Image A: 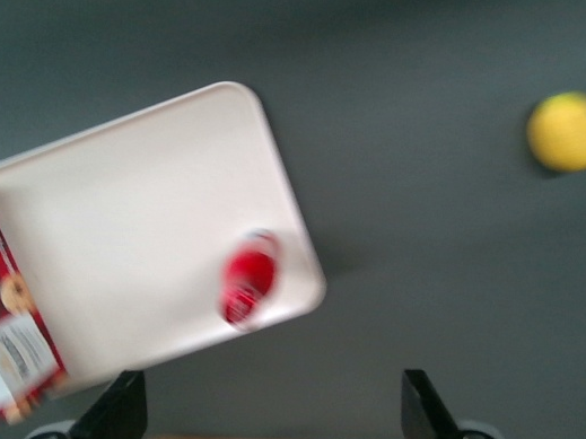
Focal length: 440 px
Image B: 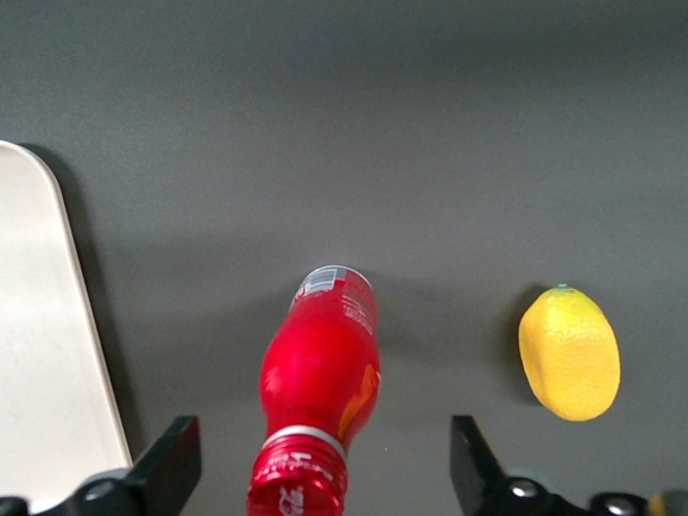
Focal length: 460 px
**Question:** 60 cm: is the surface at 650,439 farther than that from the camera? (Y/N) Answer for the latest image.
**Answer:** N.

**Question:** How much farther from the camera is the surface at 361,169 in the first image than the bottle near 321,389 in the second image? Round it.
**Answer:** 32 cm.

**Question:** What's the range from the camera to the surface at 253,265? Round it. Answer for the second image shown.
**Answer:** ~29 cm.

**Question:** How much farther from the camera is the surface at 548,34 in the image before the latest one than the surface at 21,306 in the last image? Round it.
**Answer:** 16 cm.

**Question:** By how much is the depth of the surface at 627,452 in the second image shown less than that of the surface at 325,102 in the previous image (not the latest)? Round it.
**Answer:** 16 cm.

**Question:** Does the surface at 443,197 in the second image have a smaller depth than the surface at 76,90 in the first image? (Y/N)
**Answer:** Y.

